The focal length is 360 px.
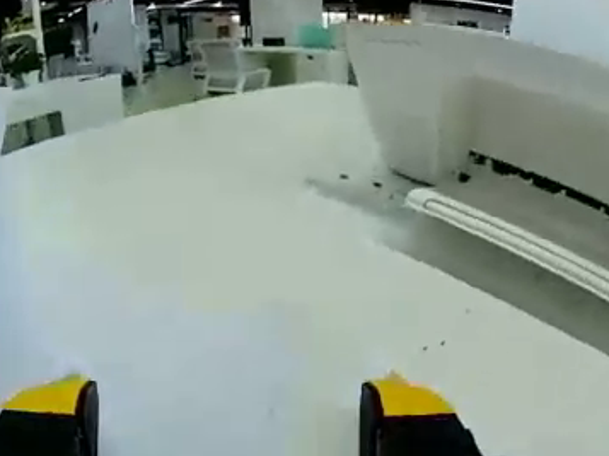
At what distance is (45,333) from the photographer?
0.15 m

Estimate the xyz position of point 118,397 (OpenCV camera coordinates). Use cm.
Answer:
(-7.6, 7.4, 12.7)

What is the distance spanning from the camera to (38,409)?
6.8cm

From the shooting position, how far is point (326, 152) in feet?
1.36

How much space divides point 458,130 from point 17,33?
3541mm

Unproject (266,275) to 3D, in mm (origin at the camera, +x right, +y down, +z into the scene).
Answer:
(-22, 28, 212)

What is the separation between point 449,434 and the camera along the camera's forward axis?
77 millimetres

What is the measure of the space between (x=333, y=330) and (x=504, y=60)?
201mm

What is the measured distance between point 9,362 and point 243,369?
0.12 meters

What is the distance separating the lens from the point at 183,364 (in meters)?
0.15

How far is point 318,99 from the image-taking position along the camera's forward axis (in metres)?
0.73

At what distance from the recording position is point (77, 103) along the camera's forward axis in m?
1.58

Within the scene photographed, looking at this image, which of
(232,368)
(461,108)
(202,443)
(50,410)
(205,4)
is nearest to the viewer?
(50,410)

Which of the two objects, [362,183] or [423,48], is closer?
[423,48]

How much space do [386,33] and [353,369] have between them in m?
0.23

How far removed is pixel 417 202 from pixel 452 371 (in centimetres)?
11.5

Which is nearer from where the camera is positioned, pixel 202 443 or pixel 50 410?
pixel 50 410

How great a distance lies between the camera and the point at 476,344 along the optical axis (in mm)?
167

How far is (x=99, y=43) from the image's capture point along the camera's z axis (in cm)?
223.1

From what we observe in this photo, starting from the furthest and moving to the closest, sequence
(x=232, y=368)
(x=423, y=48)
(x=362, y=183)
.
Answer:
1. (x=362, y=183)
2. (x=423, y=48)
3. (x=232, y=368)

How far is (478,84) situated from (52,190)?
41.1 centimetres

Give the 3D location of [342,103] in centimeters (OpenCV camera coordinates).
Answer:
(8.5, -25.4, 71.1)

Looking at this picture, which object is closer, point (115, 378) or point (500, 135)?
point (115, 378)
